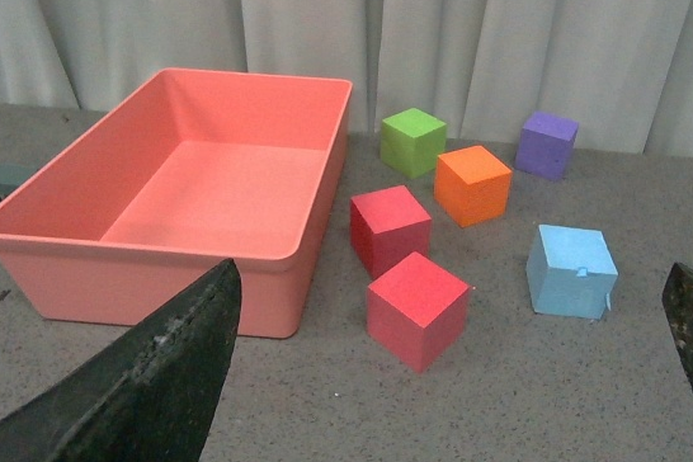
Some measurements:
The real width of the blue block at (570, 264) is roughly 8.3 centimeters.
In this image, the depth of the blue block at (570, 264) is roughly 43.4 centimeters.
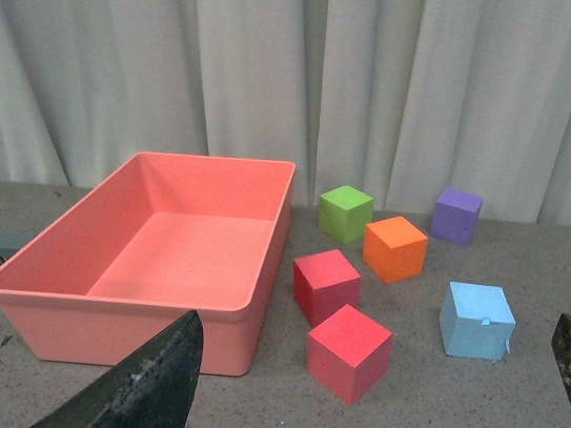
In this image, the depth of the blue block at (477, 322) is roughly 43.0 centimeters.
